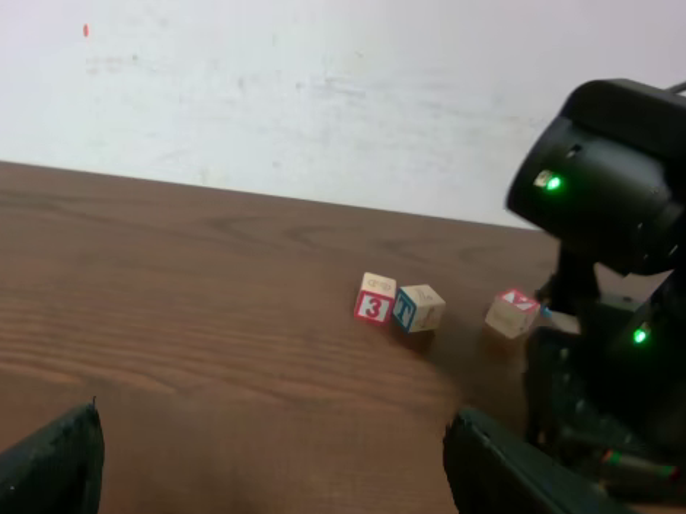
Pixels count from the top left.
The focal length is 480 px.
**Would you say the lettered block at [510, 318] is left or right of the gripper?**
right

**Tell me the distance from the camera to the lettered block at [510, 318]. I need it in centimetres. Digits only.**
41.7

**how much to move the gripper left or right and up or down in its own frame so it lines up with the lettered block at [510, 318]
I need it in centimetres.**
right 20.8 and down 15.6

